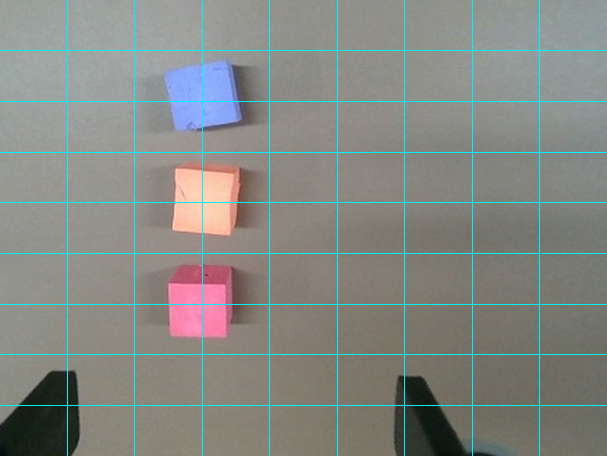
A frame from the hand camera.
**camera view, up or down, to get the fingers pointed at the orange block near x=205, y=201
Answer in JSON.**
{"result": "up"}

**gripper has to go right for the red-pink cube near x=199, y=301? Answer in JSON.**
{"result": false}

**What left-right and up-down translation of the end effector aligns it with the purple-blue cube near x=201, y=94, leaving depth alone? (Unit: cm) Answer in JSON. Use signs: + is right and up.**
{"right_cm": -6, "up_cm": 13}

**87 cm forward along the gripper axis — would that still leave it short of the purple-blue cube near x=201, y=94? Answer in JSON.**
{"result": false}

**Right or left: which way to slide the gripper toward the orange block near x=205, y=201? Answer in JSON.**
{"result": "left"}

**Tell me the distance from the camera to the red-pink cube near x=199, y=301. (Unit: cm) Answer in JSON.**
{"result_cm": 56}

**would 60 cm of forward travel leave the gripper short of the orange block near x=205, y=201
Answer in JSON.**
{"result": false}

